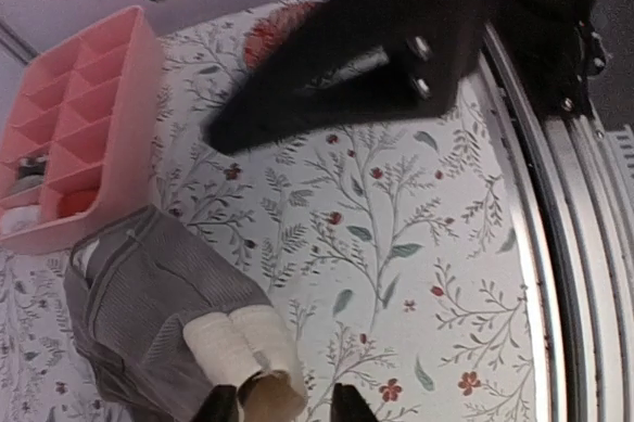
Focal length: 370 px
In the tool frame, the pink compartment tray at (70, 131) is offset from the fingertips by 0.271 metres to the left, 0.006 metres up and 0.348 metres forward.
